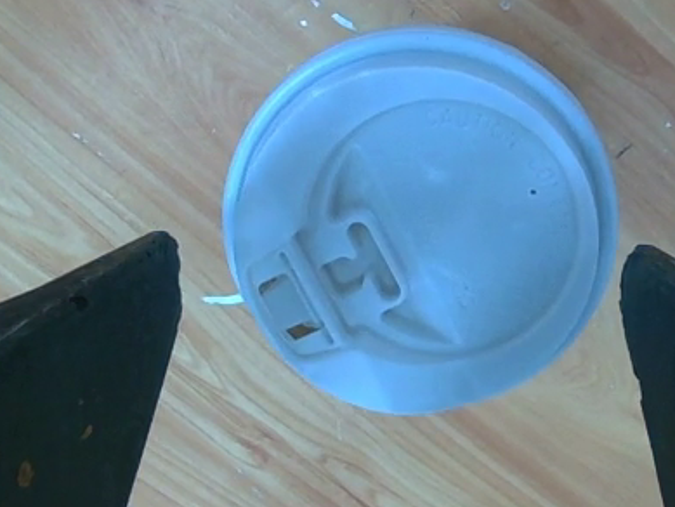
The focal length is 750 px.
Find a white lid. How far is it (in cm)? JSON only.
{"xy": [422, 214], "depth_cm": 15.9}
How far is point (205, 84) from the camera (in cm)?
25.7
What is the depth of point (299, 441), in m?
0.29
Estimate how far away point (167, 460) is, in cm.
29.7
